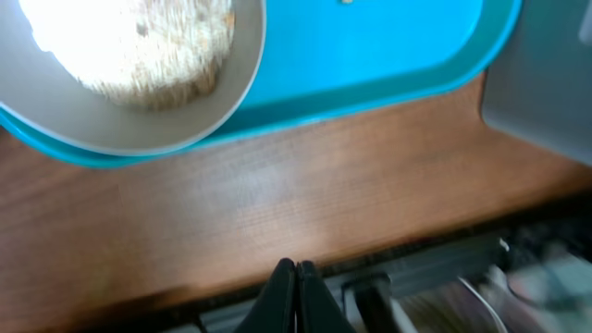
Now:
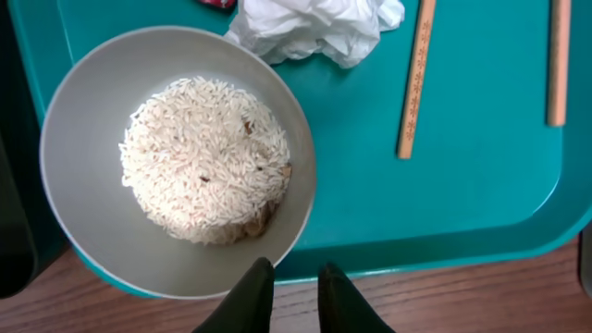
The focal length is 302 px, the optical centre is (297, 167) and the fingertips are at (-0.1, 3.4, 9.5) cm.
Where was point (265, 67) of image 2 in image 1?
out of view
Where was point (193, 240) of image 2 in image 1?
[142, 107]
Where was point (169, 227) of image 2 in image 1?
[112, 94]
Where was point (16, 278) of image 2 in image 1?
out of view
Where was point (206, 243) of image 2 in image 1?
[157, 108]
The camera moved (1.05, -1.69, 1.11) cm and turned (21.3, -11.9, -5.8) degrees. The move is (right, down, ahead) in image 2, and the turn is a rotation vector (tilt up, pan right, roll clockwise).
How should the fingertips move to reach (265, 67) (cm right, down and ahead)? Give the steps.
Same point in image 1: out of view, so can't triangulate
Depth ~ 12.3 cm
Right of the camera = (x - centre x) * depth / focal length = (265 - 297) * 12.3 / 302 = -1.3 cm
Down from the camera = (y - centre y) * depth / focal length = (67 - 167) * 12.3 / 302 = -4.1 cm
From the fingertips = (right, down, depth) - fingertips = (-1.3, -4.1, 12.3) - (-0.1, 3.4, 9.5) = (-1.2, -7.5, 2.8) cm
Between the fingers? no
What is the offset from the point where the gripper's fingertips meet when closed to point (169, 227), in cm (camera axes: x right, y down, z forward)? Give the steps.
Same point in image 1: (112, 94)
Lens distortion: small
Corrected for the turn = (112, 94) rotated by (-21.3, 11.9, 5.8) degrees = (195, 196)
Parallax in y = 196 - 227 = -31 px
Pixels from centre = 196 - 167 = 29 px
Depth = (focal length * move down - pixels from centre * move ahead) / parallax = (302 * (-1.69) - 29 * 1.11) / (-31) = (-510.38 - 32.19) / (-31) = -542.57 / (-31) = 17.5 cm
Right of the camera = (x - centre x) * depth / focal length = (169 - 297) * 17.5 / 302 = -7.4 cm
Down from the camera = (y - centre y) * depth / focal length = (227 - 167) * 17.5 / 302 = 3.5 cm
From the fingertips = (right, down, depth) - fingertips = (-7.4, 3.5, 17.5) - (-0.1, 3.4, 9.5) = (-7.3, 0.1, 8.0) cm
Between the fingers? no
